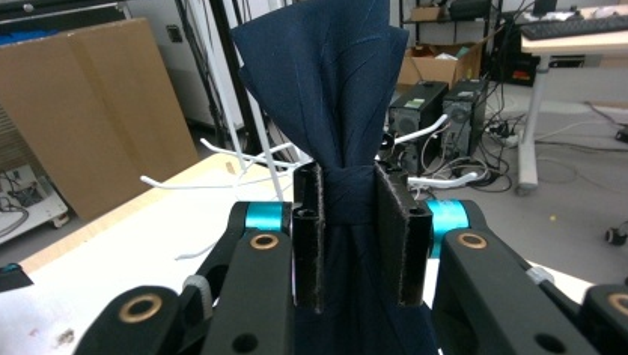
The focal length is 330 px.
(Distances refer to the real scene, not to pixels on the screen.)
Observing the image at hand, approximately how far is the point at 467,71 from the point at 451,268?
2.575 m

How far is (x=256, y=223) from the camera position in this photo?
8.4cm

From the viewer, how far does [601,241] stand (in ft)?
3.758

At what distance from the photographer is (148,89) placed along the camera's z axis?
1831 mm

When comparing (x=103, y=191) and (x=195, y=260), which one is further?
(x=103, y=191)

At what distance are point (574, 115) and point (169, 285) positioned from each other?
91.93 inches

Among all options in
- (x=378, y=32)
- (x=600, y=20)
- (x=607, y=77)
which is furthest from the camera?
(x=607, y=77)

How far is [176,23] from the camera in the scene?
6.570ft

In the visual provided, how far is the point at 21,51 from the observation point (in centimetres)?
141.8

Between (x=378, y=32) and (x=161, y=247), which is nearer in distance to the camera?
(x=378, y=32)

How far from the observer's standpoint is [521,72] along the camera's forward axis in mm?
2366

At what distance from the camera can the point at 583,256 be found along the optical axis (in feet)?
3.629

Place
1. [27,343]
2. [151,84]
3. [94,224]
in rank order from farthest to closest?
[151,84]
[94,224]
[27,343]

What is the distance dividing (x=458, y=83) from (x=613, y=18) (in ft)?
2.149

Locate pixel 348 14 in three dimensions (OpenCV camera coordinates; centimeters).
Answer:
(1.0, -4.7, 9.5)

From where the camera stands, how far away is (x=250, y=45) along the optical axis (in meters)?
0.096

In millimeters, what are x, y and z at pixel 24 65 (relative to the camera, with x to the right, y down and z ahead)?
(-1280, -497, 1437)

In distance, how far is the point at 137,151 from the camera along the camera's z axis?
189.1 centimetres

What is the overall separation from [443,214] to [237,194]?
0.532 metres

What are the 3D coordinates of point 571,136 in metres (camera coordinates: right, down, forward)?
(1.369, -0.221, 1.729)

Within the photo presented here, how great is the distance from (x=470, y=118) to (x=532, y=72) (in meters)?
1.215

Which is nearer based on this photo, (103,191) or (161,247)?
(161,247)

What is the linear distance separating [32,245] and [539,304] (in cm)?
226.6
